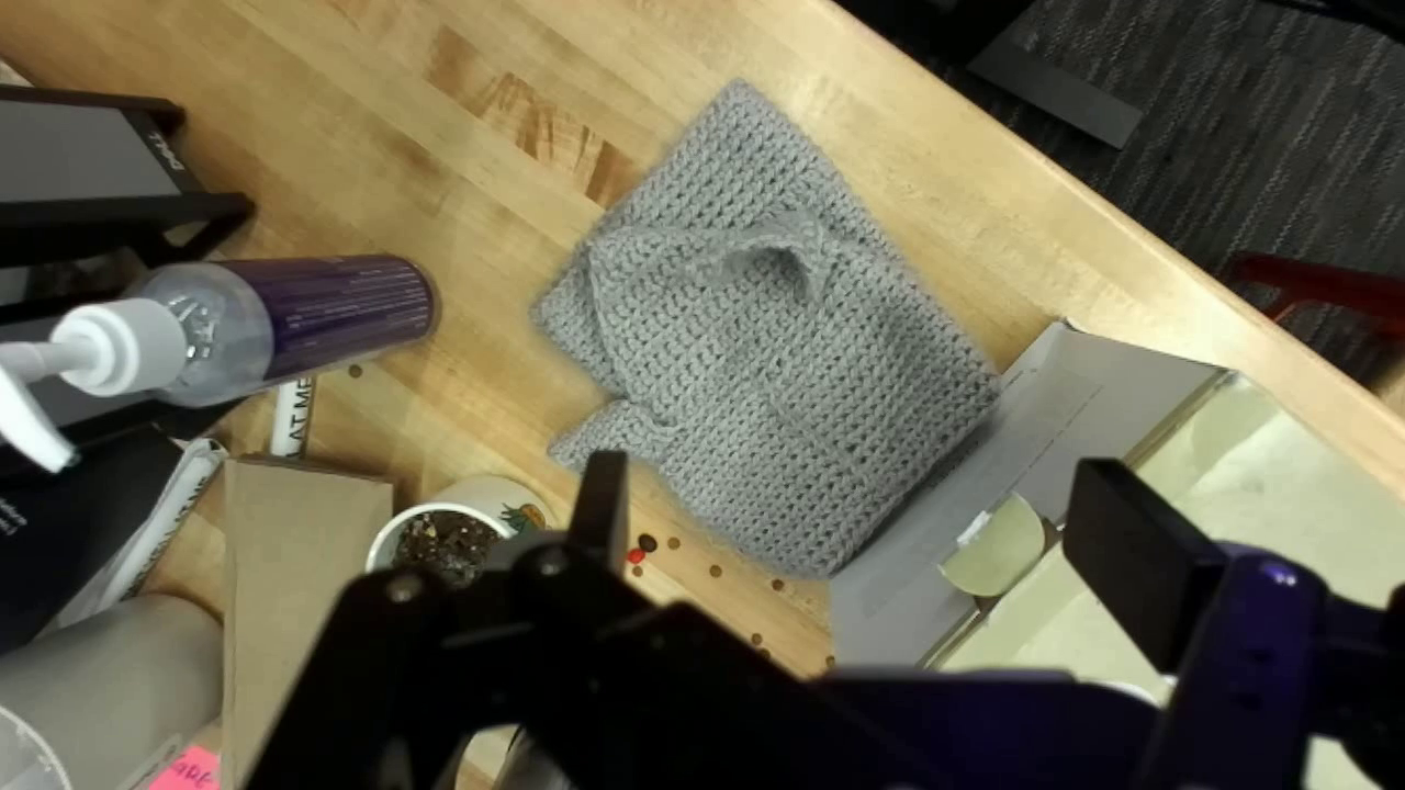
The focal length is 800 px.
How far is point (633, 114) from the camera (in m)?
0.369
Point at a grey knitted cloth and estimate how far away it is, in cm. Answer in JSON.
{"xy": [739, 308], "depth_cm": 36.0}
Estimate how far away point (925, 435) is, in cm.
34.3
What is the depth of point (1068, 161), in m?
1.241
